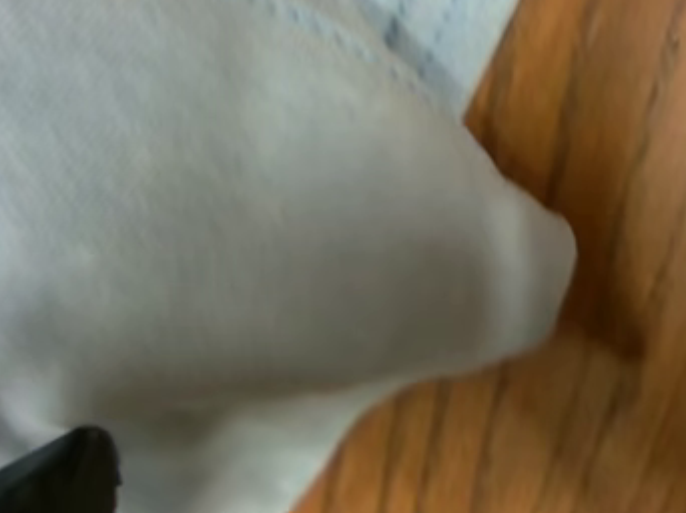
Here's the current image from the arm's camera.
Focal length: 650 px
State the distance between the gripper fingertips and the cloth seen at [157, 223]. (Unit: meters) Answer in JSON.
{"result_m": 0.05}

